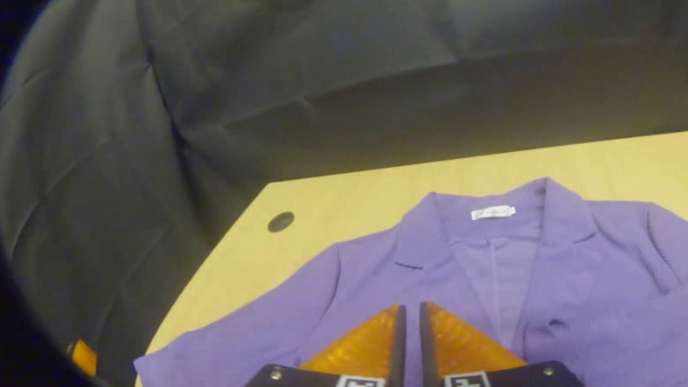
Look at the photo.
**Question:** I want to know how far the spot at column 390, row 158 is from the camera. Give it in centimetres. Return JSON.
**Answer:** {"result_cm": 48.8}

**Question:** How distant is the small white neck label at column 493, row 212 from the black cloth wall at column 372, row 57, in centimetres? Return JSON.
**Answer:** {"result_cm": 31.0}

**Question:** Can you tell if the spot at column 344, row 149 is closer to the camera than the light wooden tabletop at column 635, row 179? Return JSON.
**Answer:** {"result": false}

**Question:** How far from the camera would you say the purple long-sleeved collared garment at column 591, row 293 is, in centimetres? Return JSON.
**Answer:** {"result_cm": 16.1}

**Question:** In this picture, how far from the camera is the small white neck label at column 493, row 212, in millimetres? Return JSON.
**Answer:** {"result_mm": 302}

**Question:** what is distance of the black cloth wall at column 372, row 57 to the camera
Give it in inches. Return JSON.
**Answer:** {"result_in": 15.0}

